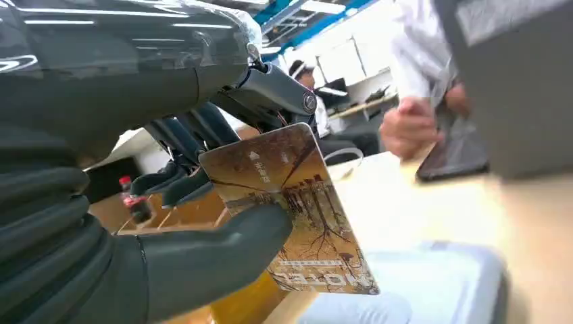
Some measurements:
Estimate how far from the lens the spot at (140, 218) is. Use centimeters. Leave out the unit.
97
